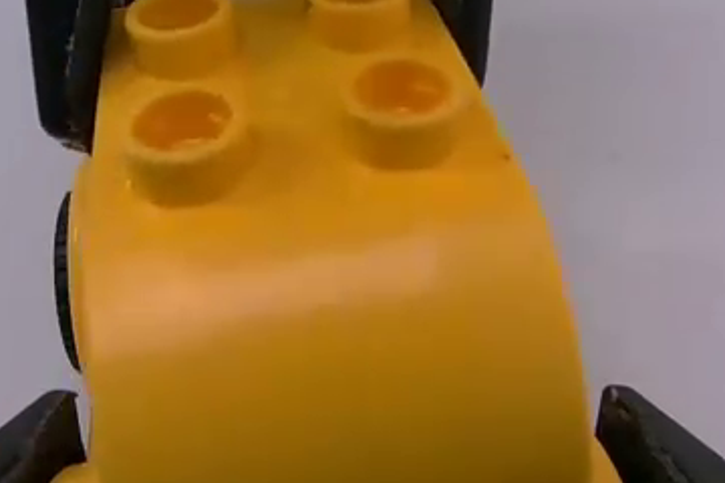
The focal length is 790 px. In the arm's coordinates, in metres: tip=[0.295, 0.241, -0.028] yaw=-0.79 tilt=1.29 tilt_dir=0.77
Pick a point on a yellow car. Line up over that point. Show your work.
Yellow car: pixel (315, 278)
Spot straight below the gripper: (344, 435)
Offset right in the picture ≈ -0.003 m
Offset up in the picture ≈ -0.011 m (measured in the arm's xy plane; from this camera angle, the point appears above the landing spot)
Picture right, in the arm's axes = (cos(yaw), sin(yaw)) = (cos(-0.79), sin(-0.79)) = (0.704, -0.710)
Picture up, in the arm's axes = (-sin(yaw), cos(yaw)) = (0.710, 0.704)
Move = offset right × picture right + offset up × picture up = -0.003 × (0.704, -0.710) + (-0.011) × (0.710, 0.704) = (-0.010, -0.006) m
Target = tip + move = (0.295, 0.241) + (-0.010, -0.006) = (0.285, 0.235) m
Distance to move = √((-0.010)² + (-0.006)²) = 0.012 m
Lined up before the move (within 0.02 m)? 0.012 < 0.02, so yes
